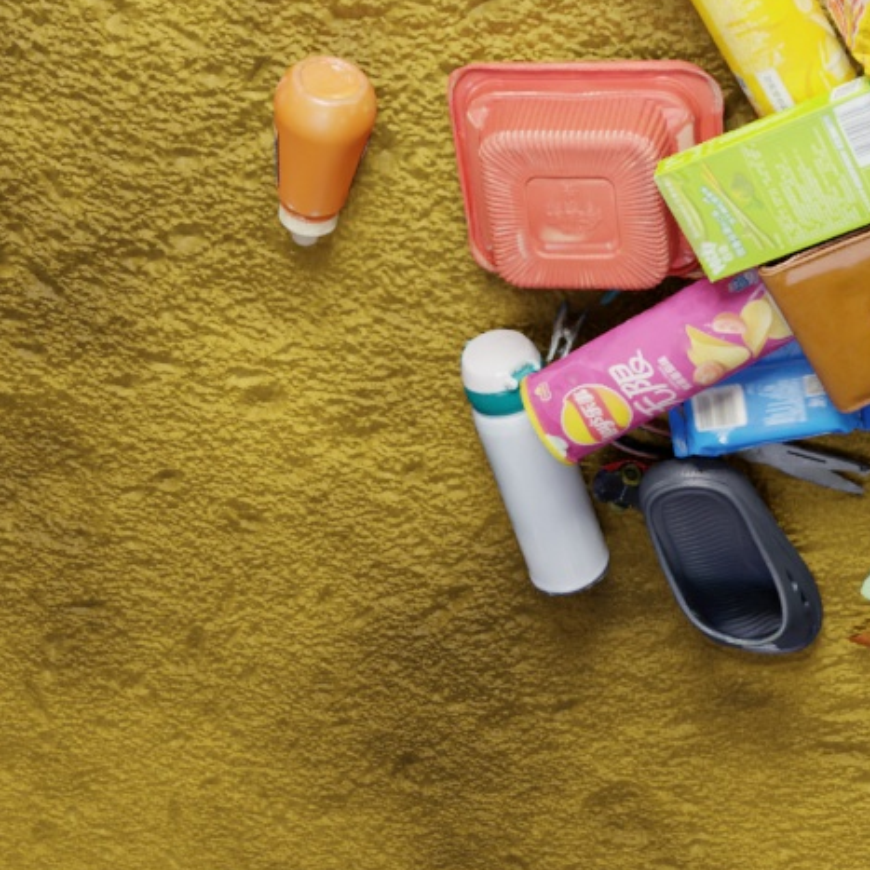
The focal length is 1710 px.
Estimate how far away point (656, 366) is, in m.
1.139
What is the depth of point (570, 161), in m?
1.099
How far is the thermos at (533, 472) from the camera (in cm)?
130.7
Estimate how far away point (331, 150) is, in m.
1.127
